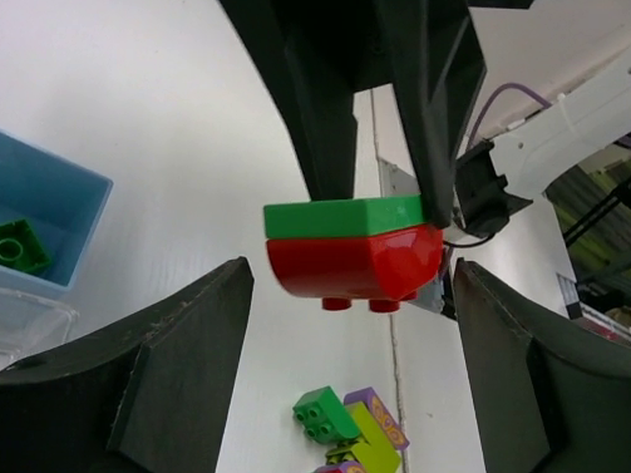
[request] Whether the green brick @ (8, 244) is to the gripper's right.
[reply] No
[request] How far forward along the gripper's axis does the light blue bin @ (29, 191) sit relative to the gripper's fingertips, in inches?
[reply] 4.6 inches
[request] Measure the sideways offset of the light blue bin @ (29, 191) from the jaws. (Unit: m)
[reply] Left: 0.199 metres
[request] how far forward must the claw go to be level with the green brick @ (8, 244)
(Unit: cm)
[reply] 8.5 centimetres
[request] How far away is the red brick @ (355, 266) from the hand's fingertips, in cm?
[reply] 2.6 centimetres
